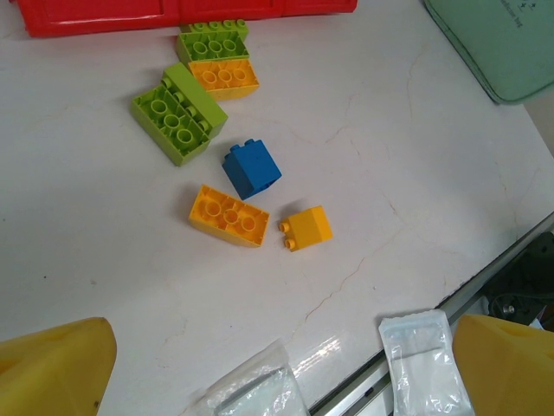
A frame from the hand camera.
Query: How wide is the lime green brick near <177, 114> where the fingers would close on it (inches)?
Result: Best guess: 1.4 in.
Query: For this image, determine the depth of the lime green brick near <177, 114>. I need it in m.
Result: It's about 0.291 m away.
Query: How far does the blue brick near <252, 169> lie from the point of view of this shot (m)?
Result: 0.289 m from the camera.
